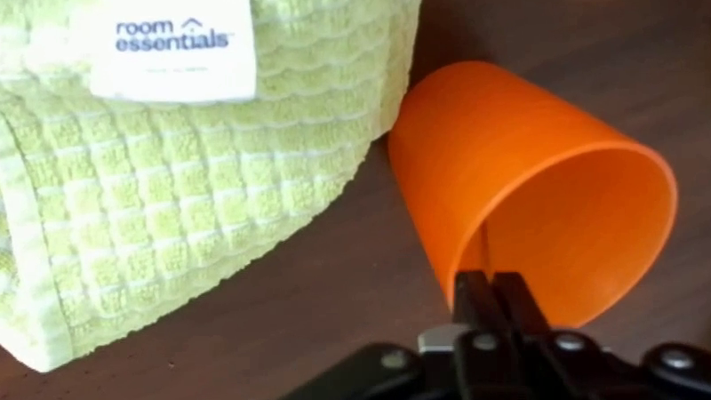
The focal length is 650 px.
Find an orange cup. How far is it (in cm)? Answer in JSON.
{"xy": [475, 148], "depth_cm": 18.6}
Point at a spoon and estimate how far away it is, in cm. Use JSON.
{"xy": [483, 248], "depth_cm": 23.2}
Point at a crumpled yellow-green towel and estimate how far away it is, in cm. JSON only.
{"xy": [200, 174], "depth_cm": 17.8}
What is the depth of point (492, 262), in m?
0.230
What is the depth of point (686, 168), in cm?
31.6
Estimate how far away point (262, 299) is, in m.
0.277
